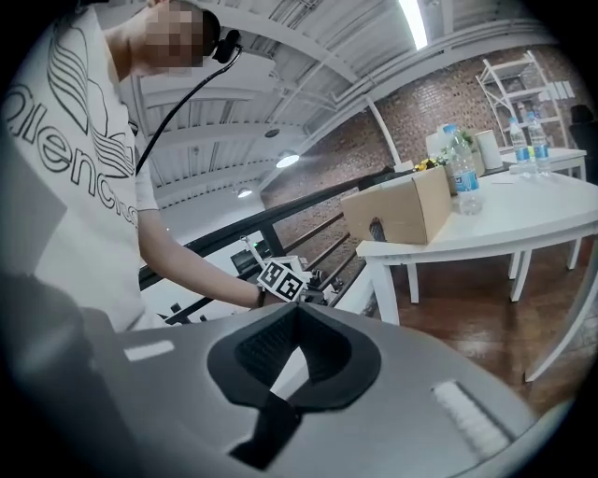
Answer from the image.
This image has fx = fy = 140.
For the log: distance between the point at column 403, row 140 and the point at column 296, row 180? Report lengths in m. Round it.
About 2.8m
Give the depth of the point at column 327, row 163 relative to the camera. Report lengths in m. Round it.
About 3.1m
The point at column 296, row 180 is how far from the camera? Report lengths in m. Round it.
About 3.9m
